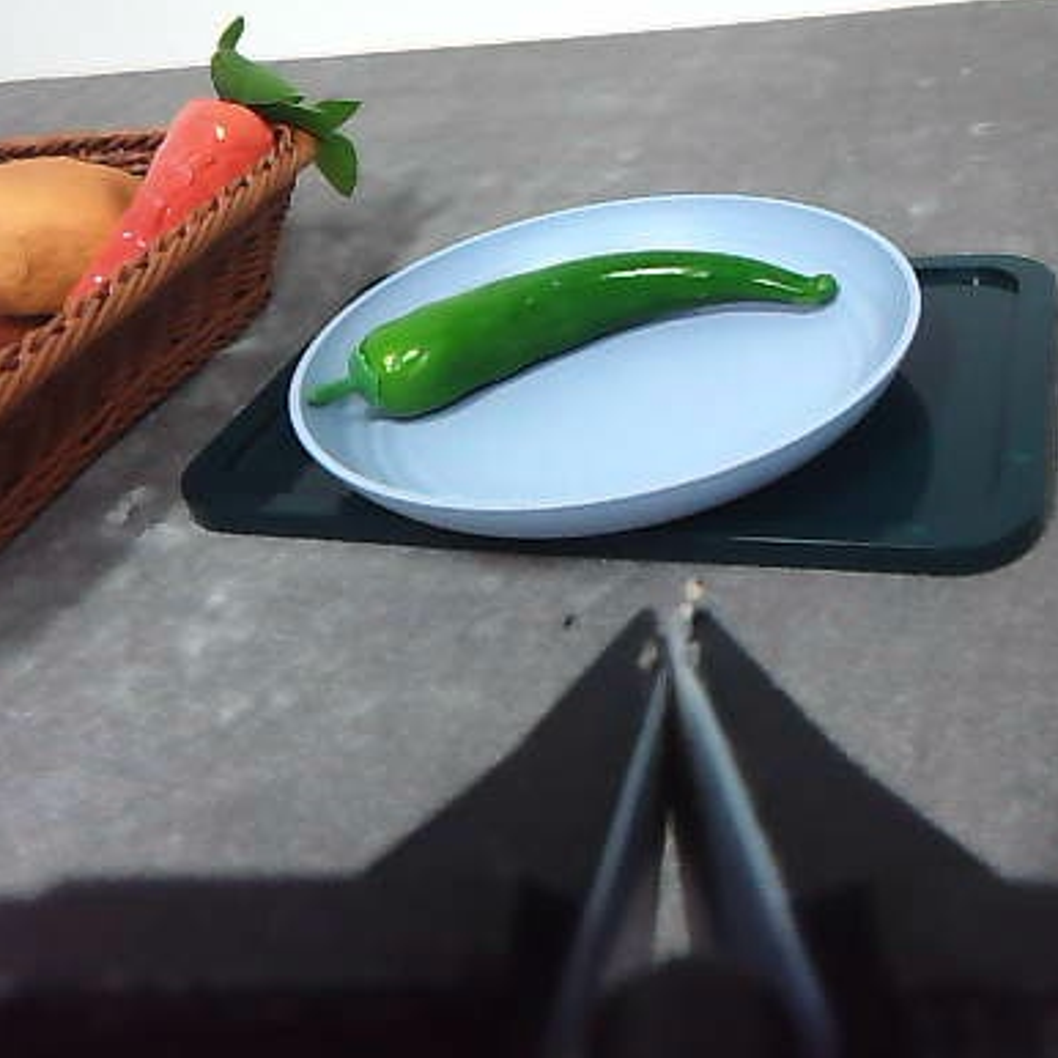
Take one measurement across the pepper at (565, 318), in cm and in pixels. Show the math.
Physical span ≈ 16.1 cm
Opposite edges: (308, 390), (770, 261)
Apparent span = √((770 - 308)² + (390 - 261)²) = 480 px
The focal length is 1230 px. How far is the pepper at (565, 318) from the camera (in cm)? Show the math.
Distance from the camera = focal length · physical span / apparent span = 1230 · 16.1 / 480 = 41.3 cm
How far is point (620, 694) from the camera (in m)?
0.106
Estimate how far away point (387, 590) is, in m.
0.346
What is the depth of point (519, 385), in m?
0.417
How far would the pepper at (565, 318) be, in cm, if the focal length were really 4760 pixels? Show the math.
Distance from the camera = focal length · physical span / apparent span = 4760 · 16.1 / 480 = 159.7 cm
